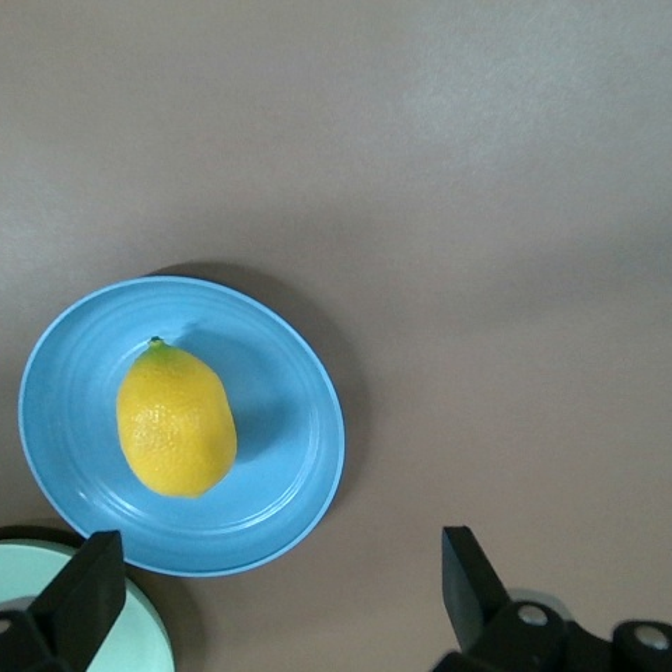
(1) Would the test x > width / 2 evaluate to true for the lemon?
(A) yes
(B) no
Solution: B
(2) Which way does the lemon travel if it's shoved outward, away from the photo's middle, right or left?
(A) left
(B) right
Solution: A
